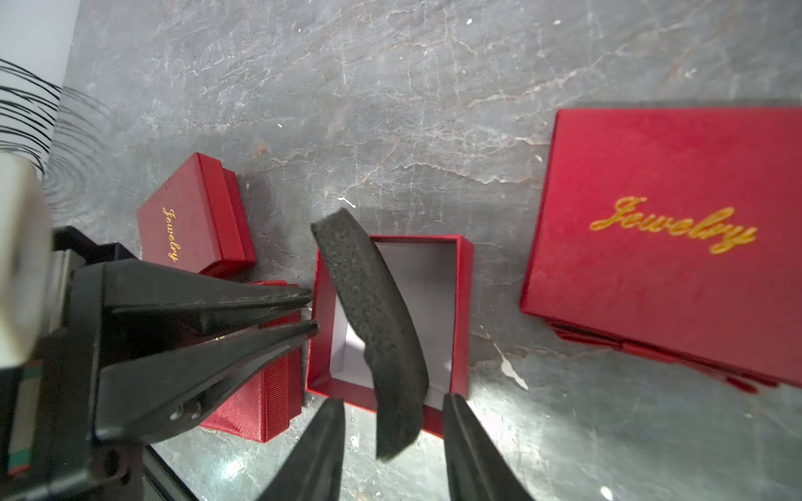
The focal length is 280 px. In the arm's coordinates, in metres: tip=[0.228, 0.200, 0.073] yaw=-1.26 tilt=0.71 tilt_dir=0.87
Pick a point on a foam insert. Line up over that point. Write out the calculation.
Foam insert: at (373, 312)
Spot straight below the gripper: (394, 409)
Offset right in the image ≈ -0.004 m
Offset up in the image ≈ 0.030 m
Image right, in the arm's axes = (cos(yaw), sin(yaw)) = (cos(-1.26), sin(-1.26)) = (0.306, -0.952)
Image up, in the arm's axes = (-sin(yaw), cos(yaw)) = (0.952, 0.306)
Move = offset right * image right + offset up * image up = -0.004 * (0.306, -0.952) + 0.030 * (0.952, 0.306) = (0.027, 0.013) m
Target = tip + move = (0.228, 0.200) + (0.027, 0.013) = (0.255, 0.213) m
Length of the move = sqrt(0.027^2 + 0.013^2) = 0.030 m
Lined up before the move (within 0.02 m)? 0.030 >= 0.02, so no
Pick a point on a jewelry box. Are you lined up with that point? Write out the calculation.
Jewelry box: at (465, 312)
Spot straight below the gripper: (394, 409)
Offset right in the image ≈ 0.015 m
Offset up in the image ≈ 0.027 m
Image right, in the arm's axes = (cos(yaw), sin(yaw)) = (cos(-1.26), sin(-1.26)) = (0.306, -0.952)
Image up, in the arm's axes = (-sin(yaw), cos(yaw)) = (0.952, 0.306)
Move = offset right * image right + offset up * image up = 0.015 * (0.306, -0.952) + 0.027 * (0.952, 0.306) = (0.030, -0.006) m
Target = tip + move = (0.228, 0.200) + (0.030, -0.006) = (0.258, 0.194) m
Length of the move = sqrt(0.030^2 + (-0.006)^2) = 0.031 m
Lined up (within 0.02 m)? 0.031 >= 0.02, so no
